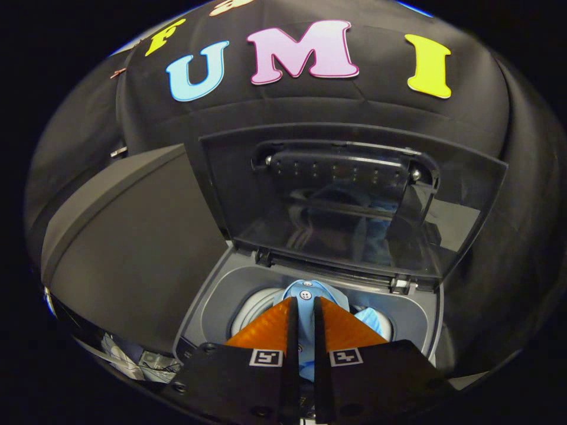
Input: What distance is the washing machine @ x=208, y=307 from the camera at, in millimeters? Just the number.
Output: 255
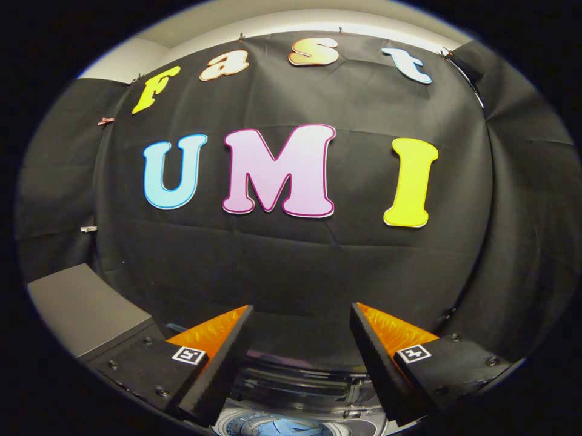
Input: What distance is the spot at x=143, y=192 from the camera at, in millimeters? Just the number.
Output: 651
